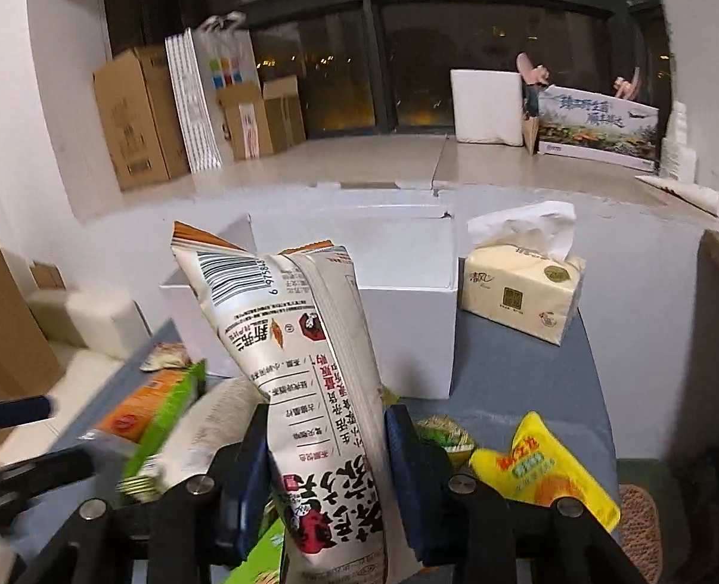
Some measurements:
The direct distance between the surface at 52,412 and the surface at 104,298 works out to 0.801 m.
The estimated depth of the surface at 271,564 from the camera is 0.176 m.
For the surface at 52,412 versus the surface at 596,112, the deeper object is the surface at 596,112.
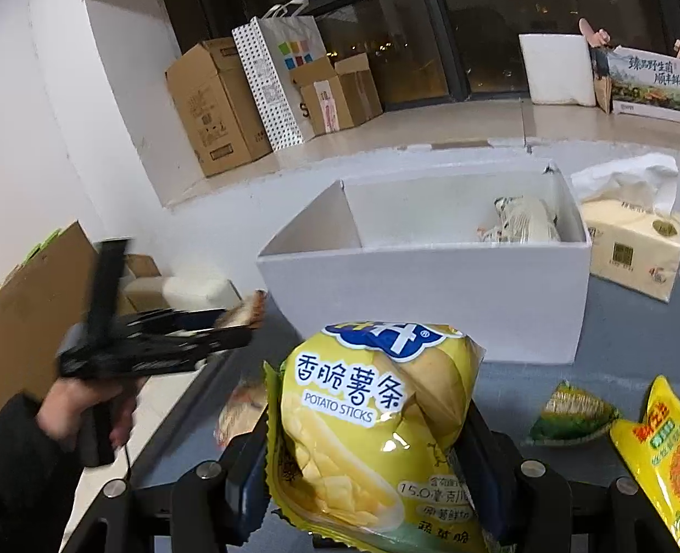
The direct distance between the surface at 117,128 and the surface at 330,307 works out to 0.913 m.
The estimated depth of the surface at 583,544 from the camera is 0.116 m.
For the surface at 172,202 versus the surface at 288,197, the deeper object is the surface at 172,202.
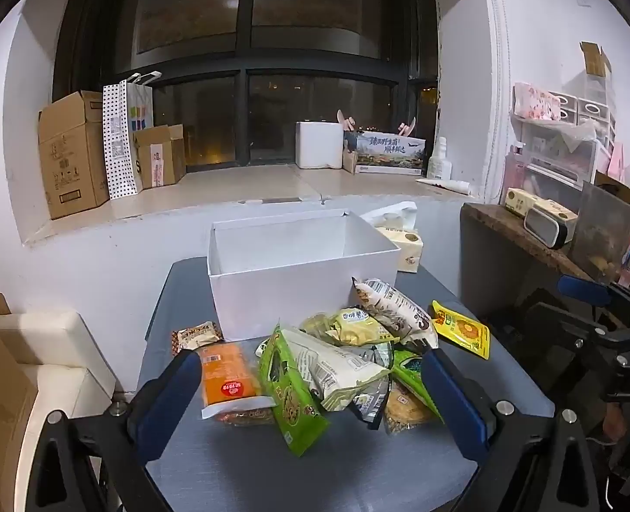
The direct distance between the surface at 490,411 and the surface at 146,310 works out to 0.781 m.
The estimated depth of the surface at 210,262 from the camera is 0.361 m.
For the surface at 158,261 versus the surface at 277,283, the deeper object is the surface at 158,261.
